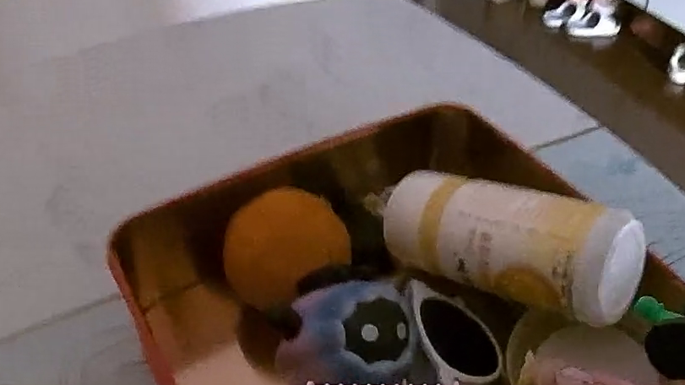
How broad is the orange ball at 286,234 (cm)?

Maybe 5 cm.

